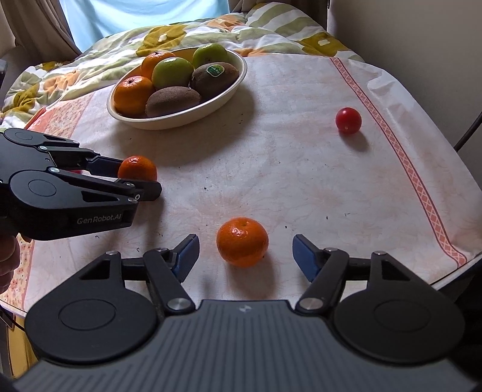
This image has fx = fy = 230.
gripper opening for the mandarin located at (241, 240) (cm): 4
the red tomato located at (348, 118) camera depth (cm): 22
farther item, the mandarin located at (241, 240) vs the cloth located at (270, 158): cloth
